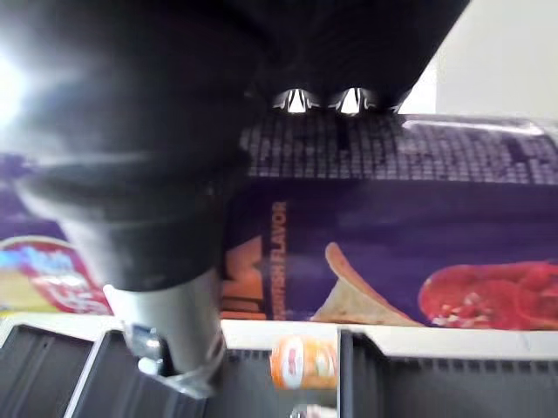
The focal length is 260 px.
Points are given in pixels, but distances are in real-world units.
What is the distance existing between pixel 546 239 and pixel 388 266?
0.040 meters

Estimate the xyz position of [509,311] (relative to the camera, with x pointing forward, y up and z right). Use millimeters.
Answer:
(76, -27, 69)

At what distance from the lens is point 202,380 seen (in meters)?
0.077

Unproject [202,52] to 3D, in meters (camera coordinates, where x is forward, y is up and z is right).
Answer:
(0.043, 0.027, -0.011)

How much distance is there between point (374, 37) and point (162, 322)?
3.30 inches

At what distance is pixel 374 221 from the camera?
7.0 centimetres

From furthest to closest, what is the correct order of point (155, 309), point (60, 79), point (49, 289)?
point (49, 289) → point (155, 309) → point (60, 79)

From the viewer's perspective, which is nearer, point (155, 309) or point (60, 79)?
point (60, 79)

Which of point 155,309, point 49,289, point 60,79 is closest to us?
point 60,79

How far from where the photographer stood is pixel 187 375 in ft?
0.246

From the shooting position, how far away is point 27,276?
3.23 inches

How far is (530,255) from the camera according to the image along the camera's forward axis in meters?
0.070

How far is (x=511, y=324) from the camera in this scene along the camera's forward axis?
7.8 centimetres

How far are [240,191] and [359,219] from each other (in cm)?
3.3

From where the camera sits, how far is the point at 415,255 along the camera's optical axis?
0.073 metres

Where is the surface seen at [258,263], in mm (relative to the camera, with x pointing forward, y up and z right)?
(76, -13, -4)

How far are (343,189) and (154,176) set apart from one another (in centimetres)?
4.4

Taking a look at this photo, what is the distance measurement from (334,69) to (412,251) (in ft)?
0.174

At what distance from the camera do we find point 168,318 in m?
0.065

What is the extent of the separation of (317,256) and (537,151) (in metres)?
0.066

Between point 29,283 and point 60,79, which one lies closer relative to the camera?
point 60,79

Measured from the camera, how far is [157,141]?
0.147ft
